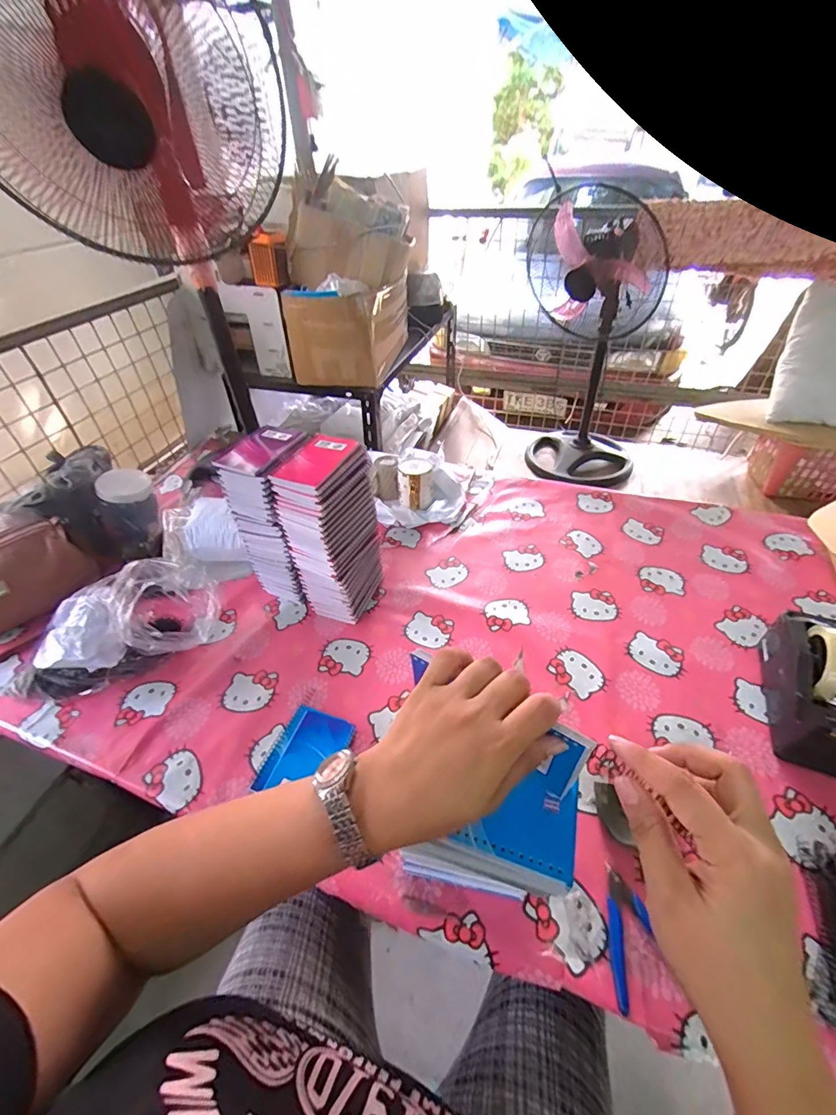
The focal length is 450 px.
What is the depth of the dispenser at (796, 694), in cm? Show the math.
Endpoints: (798, 612), (796, 765)
Physical size ≈ 21.0 cm
Size in the image = sqrt((798 - 796)^2 + (765 - 612)^2) = 153 px
Distance = focal length * physical size / size in the image = 450 * 21.0 / 153 = 61.8 cm
